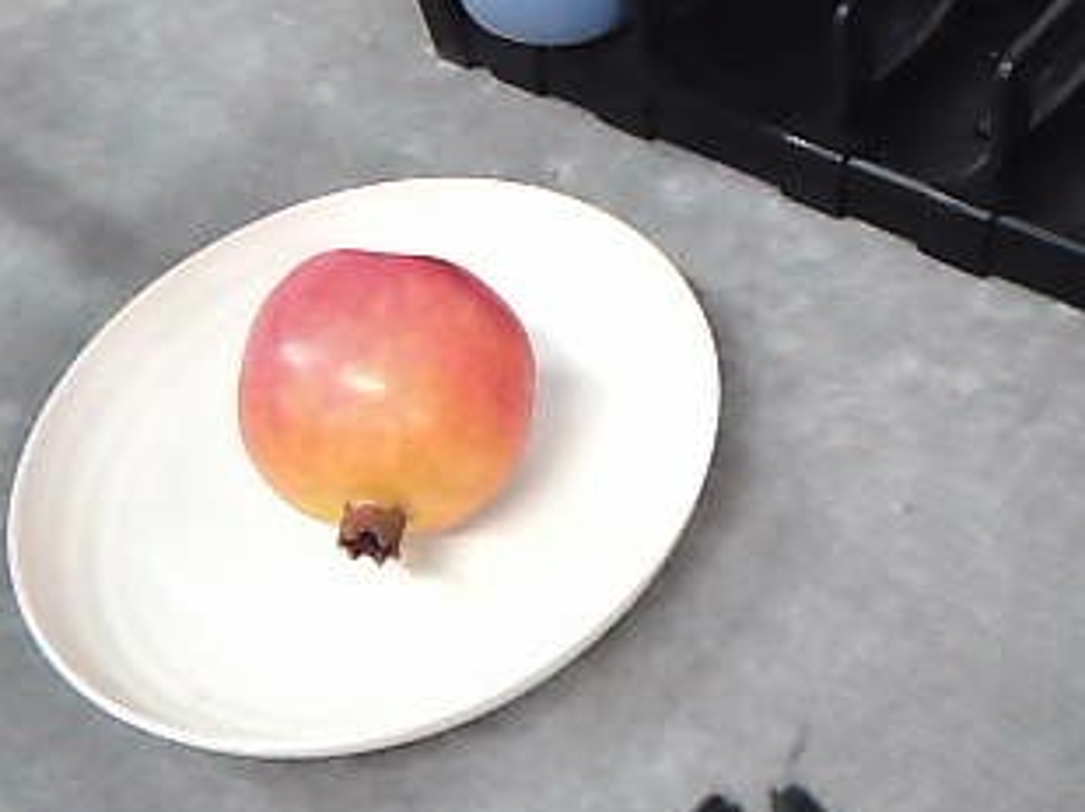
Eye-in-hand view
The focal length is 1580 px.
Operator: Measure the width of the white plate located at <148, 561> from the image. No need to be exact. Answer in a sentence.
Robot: I'd put it at 20 cm.
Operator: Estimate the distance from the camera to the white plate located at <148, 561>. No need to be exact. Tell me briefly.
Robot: Roughly 45 cm.
